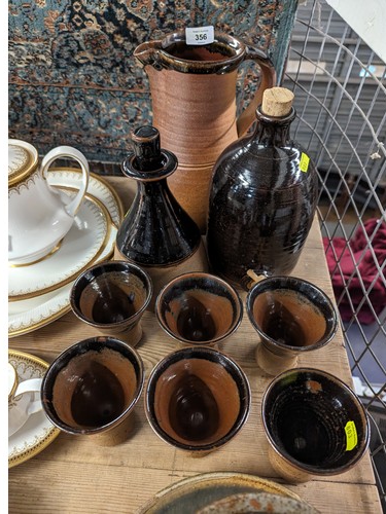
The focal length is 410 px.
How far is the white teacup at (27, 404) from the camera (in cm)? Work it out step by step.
Edges: (41, 378), (8, 437)
Real span ≈ 8.0 cm
Span in pixels = √((41 - 8)² + (437 - 378)²) = 68 px
Depth = focal length · real span / span in pixels = 410 · 8.0 / 68 = 48.2 cm
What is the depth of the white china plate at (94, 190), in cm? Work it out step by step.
Edges: (49, 170), (123, 217)
Real span ≈ 17.4 cm
Span in pixels = √((123 - 49)² + (217 - 170)²) = 88 px
Depth = focal length · real span / span in pixels = 410 · 17.4 / 88 = 81.1 cm
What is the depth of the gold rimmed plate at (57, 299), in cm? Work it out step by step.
Edges: (8, 329), (114, 249)
Real span ≈ 19.9 cm
Span in pixels = √((114 - 8)² + (329 - 249)²) = 133 px
Depth = focal length · real span / span in pixels = 410 · 19.9 / 133 = 61.3 cm
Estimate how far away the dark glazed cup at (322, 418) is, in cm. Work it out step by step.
Edges: (302, 367), (302, 483)
Real span ≈ 13.2 cm
Span in pixels = 483 - 367 = 116 px
Depth = focal length · real span / span in pixels = 410 · 13.2 / 116 = 46.7 cm
